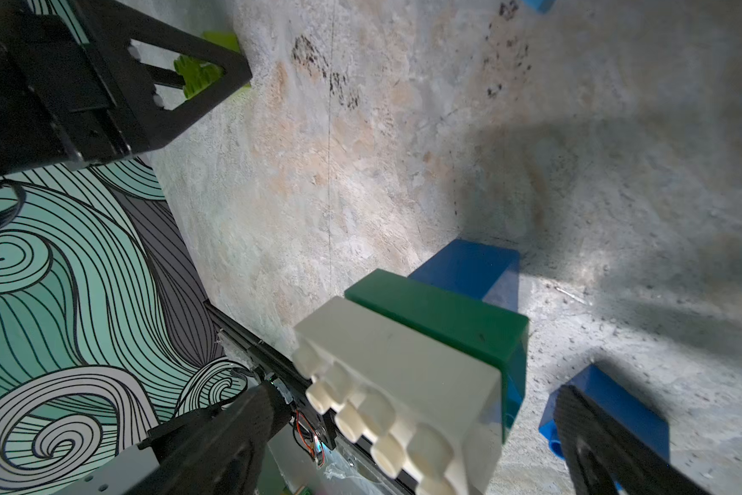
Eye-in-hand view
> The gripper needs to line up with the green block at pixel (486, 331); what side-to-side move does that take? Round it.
Probably 2 cm right.
